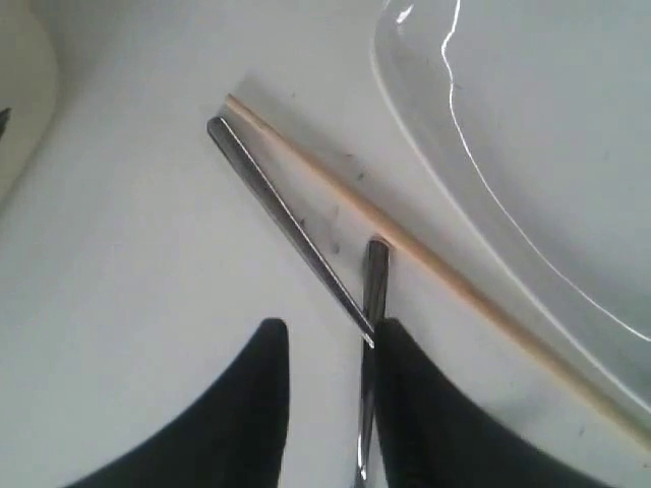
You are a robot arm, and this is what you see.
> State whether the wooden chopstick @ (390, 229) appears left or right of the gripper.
right
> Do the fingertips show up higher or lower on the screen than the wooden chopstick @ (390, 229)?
lower
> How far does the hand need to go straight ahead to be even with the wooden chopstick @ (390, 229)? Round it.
approx. 10 cm
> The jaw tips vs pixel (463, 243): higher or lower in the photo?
lower
